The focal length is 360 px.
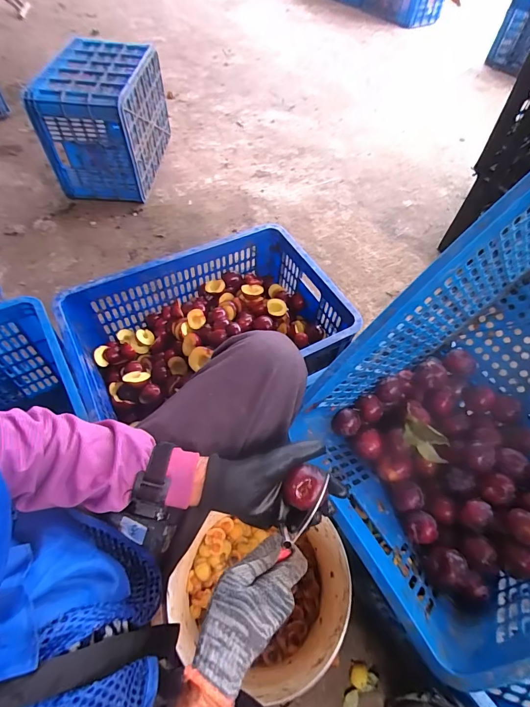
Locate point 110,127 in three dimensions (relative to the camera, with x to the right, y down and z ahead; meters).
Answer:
(-0.511, -0.746, 1.185)

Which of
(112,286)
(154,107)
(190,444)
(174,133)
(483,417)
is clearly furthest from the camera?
(174,133)

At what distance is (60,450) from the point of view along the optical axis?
353mm

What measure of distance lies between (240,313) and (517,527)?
0.63 meters

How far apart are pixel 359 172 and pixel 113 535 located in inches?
64.29

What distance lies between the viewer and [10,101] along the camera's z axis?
1.81 meters

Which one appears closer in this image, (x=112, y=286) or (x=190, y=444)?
(x=190, y=444)

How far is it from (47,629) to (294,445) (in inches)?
10.69

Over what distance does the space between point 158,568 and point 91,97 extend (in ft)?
4.47

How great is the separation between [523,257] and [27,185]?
1.73m

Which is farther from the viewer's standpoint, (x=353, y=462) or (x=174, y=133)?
(x=174, y=133)

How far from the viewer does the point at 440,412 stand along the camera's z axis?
62.9 cm

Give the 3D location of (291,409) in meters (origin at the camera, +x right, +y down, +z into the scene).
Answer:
(0.035, 0.073, 0.470)

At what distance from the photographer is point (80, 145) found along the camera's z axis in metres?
1.23

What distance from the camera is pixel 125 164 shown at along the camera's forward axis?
129.1cm

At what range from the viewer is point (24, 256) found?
1.22 metres

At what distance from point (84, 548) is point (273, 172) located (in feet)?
5.11

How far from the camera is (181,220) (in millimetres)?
1334

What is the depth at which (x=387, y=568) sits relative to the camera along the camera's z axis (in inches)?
18.21

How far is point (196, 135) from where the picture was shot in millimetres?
1707

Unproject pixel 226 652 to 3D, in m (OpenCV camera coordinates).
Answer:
(-0.032, 0.252, 0.302)

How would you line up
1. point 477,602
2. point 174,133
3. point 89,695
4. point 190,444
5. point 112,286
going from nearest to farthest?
point 89,695, point 190,444, point 477,602, point 112,286, point 174,133

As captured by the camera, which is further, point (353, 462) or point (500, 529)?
point (353, 462)
